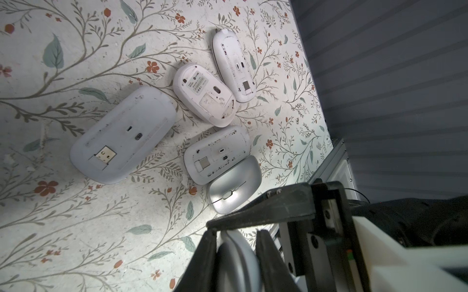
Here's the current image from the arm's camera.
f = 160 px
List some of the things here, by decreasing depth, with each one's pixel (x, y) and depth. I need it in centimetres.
white computer mouse: [233, 67], 26.7 cm
white computer mouse: [209, 98], 23.0 cm
white computer mouse: [206, 159], 22.4 cm
white computer mouse: [112, 148], 16.4 cm

